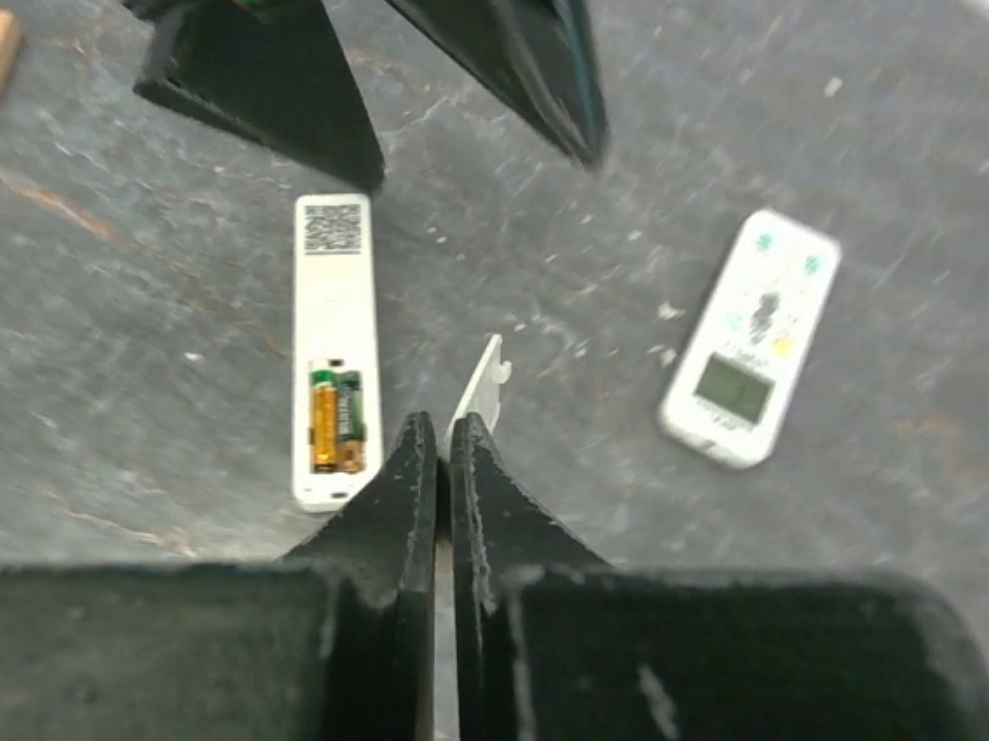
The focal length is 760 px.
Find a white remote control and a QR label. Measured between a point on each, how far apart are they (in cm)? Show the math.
White remote control: pixel (728, 396), depth ≈ 33.0 cm
QR label: pixel (332, 222), depth ≈ 35.4 cm
Offset in the image plane ≈ 19.5 cm
Depth offset = 35.4 - 33.0 = 2.4 cm
Straight-line distance = √(offset in the image plane² + depth offset²) = √(19.5² + 2.4²) = 19.6 cm
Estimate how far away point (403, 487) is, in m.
0.10
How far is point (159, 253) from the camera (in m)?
0.36
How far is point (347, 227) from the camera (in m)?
0.35
